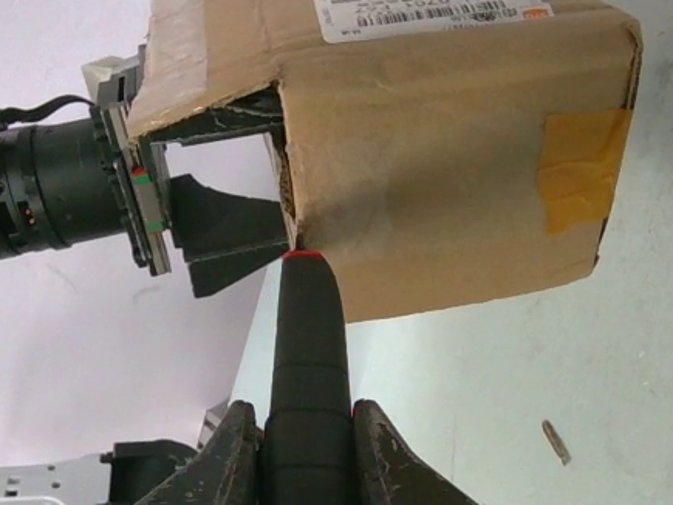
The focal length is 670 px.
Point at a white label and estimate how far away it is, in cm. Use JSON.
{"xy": [376, 2], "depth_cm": 23.0}
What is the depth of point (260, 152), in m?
0.811
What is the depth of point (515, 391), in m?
0.358
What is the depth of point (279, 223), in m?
0.322
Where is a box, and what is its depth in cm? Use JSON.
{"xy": [444, 76], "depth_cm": 19.7}
